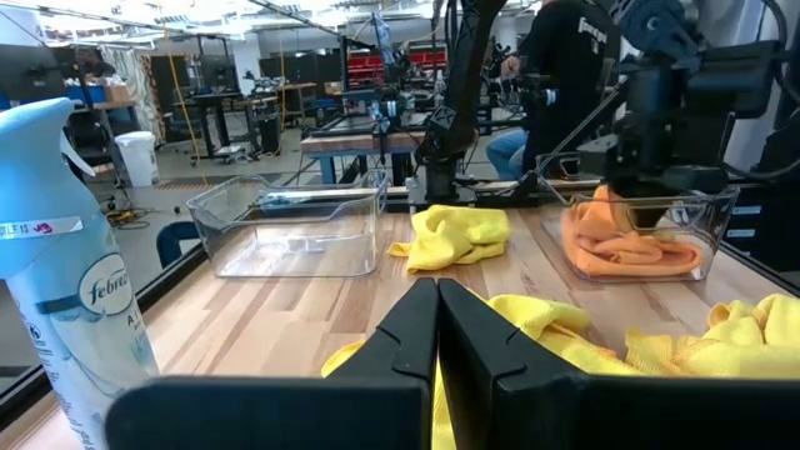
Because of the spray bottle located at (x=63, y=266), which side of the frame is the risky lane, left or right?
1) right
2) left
2)
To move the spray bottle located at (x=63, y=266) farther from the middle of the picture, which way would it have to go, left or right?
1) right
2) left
2)
